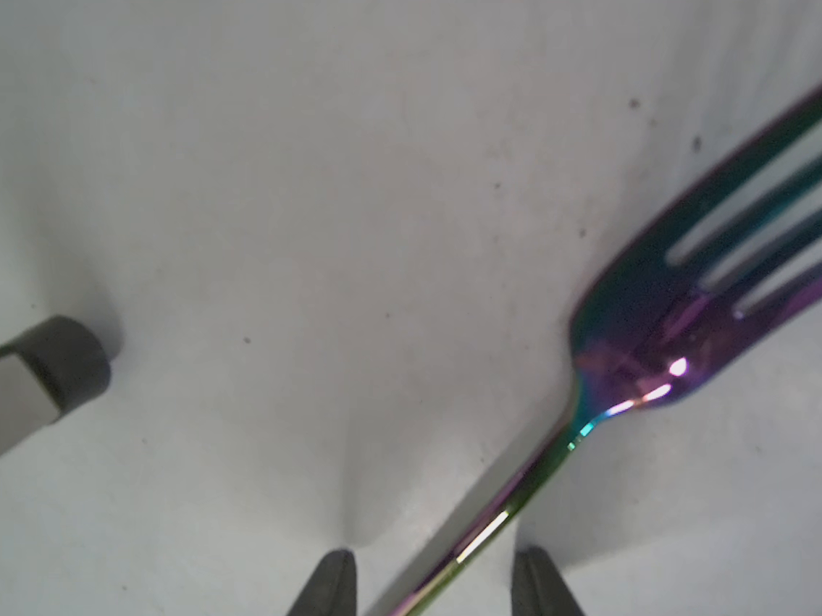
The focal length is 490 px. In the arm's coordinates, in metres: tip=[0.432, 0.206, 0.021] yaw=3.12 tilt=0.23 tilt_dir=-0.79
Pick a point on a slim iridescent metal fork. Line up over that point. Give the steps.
Slim iridescent metal fork: pixel (659, 323)
Going straight down, the gripper lands at: (448, 557)
Error right in the image ≈ 0.033 m
Error up in the image ≈ 0.052 m
Image right, in the arm's axes = (cos(yaw), sin(yaw)) = (cos(3.12), sin(3.12)) = (-1.000, 0.022)
Image up, in the arm's axes = (-sin(yaw), cos(yaw)) = (-0.022, -1.000)
Move = error right · image right + error up · image up = 0.033 · (-1.000, 0.022) + 0.052 · (-0.022, -1.000) = (-0.034, -0.051) m
Target = tip + move = (0.432, 0.206) + (-0.034, -0.051) = (0.398, 0.155) m
Length of the move = √((-0.034)² + (-0.051)²) = 0.061 m
Lined up before the move (within 0.02 m)? 0.061 ≥ 0.02, so no
